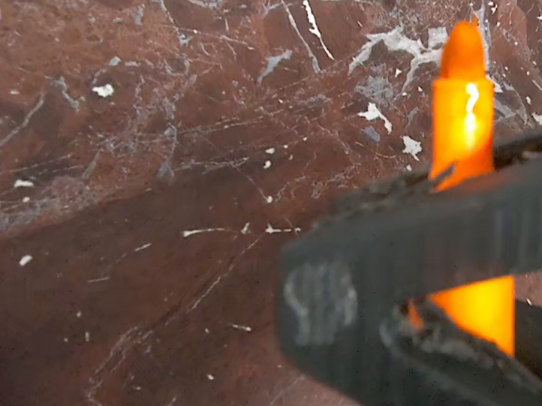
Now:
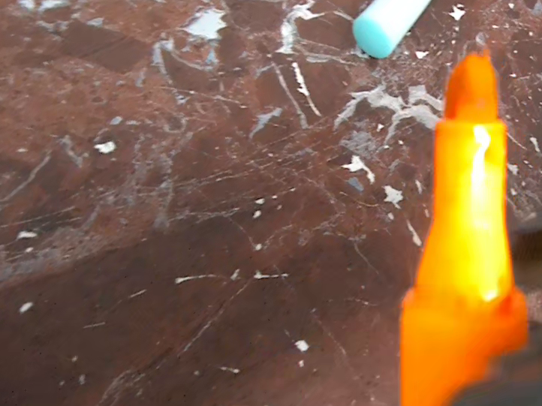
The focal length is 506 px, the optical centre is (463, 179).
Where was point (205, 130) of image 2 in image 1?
[210, 74]
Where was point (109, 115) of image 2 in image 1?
[106, 55]
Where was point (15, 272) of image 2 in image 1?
[12, 223]
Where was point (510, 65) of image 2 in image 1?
[538, 7]
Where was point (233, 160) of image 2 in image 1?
[241, 106]
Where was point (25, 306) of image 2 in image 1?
[24, 259]
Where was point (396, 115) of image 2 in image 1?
[415, 59]
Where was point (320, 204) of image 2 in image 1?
[334, 155]
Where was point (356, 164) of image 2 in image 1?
[372, 112]
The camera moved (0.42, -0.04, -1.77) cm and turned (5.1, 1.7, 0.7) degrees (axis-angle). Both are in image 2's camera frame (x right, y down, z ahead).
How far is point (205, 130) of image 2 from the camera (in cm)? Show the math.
In image 1: (210, 74)
Lens distortion: small, but non-square pixels can throw off triangulation
Estimated depth ≈ 23.6 cm
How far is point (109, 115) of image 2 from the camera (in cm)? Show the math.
In image 1: (106, 55)
Lens distortion: small, but non-square pixels can throw off triangulation
Estimated depth ≈ 22.0 cm
